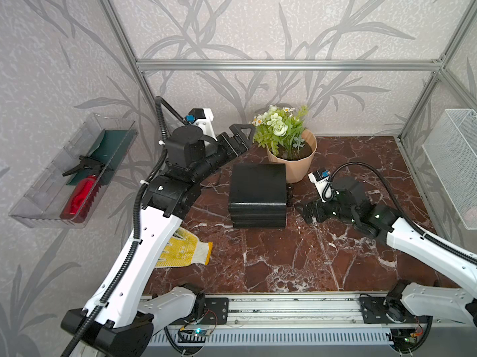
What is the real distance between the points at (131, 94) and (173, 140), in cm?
67.7
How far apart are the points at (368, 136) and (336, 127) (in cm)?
17.0
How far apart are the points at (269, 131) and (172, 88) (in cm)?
51.3
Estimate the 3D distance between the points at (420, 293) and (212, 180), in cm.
81.3
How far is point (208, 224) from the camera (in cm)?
93.1
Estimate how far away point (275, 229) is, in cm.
92.2
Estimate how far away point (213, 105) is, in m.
1.13
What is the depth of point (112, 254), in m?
0.86
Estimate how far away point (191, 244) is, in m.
0.88
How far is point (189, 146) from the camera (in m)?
0.46
